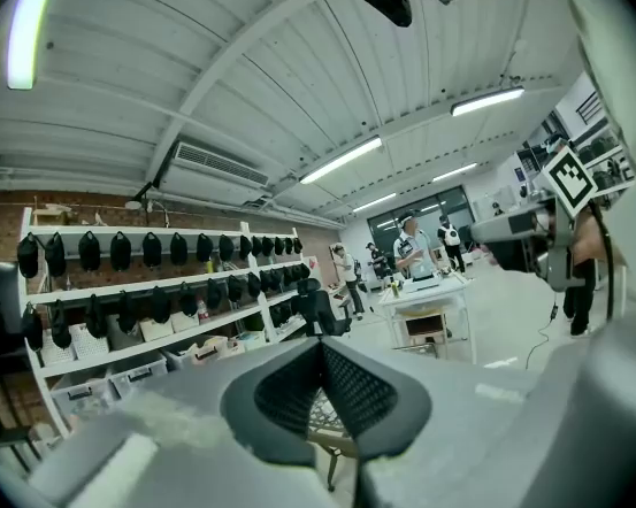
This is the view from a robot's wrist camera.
So how far away from us is the spot at x=274, y=115 in this picture, in feet?
Answer:
4.8 ft
So how far away from us is the spot at x=239, y=169 in this picture, in feet?
Answer:
6.0 ft
So how far away from us is the spot at x=163, y=209 in this picture, in feet?
Answer:
4.2 ft
So how far away from us is the spot at x=234, y=315 in this picture, in feet?
Answer:
4.9 ft
So how far away from us is the spot at x=350, y=146 in this picture, in feet?
Answer:
7.1 ft
So how far away from us is the spot at x=236, y=213 in this picture, in feet?
Answer:
8.5 ft
How far does the spot at x=404, y=115 lie from the point of view of this shot, in feet?
Answer:
5.8 ft
